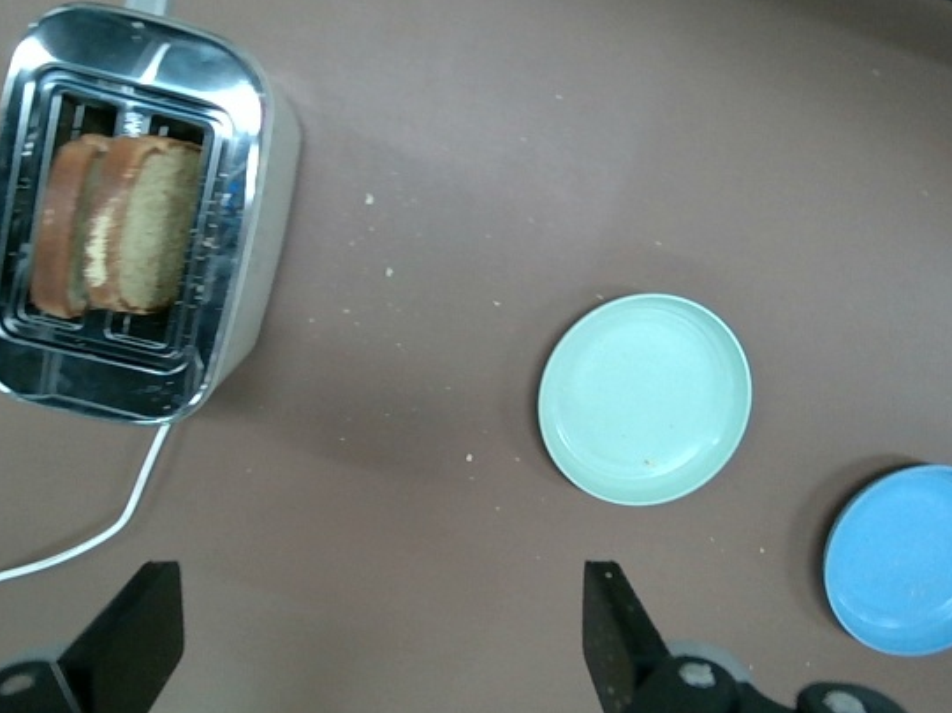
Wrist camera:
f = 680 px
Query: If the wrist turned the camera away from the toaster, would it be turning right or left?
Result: Right.
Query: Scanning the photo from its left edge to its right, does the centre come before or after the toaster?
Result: After.
